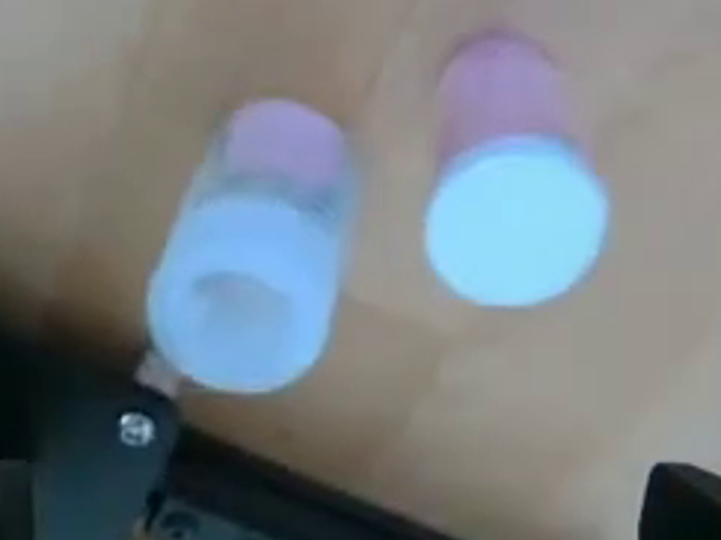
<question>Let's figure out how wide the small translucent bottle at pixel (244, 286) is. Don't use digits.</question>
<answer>three centimetres</answer>
